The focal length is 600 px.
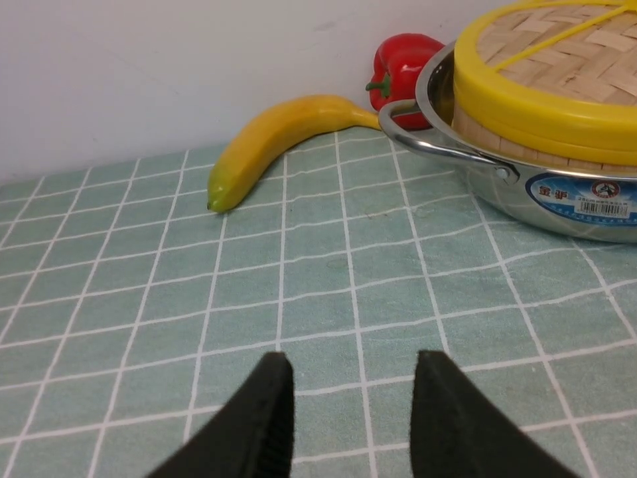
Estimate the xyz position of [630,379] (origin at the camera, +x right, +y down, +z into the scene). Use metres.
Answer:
(0.148, 0.066, 0.279)

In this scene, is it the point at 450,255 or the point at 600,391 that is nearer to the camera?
the point at 600,391

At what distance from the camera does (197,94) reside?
0.575m

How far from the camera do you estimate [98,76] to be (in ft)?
1.844

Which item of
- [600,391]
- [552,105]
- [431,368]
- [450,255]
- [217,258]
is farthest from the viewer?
[217,258]

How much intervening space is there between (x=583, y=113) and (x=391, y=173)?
18.4cm

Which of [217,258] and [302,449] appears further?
[217,258]

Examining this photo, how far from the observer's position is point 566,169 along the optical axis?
0.319 metres

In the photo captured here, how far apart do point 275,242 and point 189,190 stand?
0.133 meters

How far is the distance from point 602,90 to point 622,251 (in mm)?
93

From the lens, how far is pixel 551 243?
1.201ft

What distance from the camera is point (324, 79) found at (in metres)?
0.566

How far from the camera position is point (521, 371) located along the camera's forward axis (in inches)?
11.69

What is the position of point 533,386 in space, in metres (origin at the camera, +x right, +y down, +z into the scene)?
(0.104, 0.072, 0.288)

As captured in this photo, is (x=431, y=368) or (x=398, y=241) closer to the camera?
(x=431, y=368)

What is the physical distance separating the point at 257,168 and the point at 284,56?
11.7cm

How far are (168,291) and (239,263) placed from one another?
52mm

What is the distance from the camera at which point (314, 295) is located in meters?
0.383

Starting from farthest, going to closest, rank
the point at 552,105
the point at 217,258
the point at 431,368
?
1. the point at 217,258
2. the point at 552,105
3. the point at 431,368

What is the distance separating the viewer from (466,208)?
0.417 metres

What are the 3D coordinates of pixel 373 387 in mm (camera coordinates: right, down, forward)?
(29, 78, 312)

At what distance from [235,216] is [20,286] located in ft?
0.565

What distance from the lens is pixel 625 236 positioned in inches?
13.38
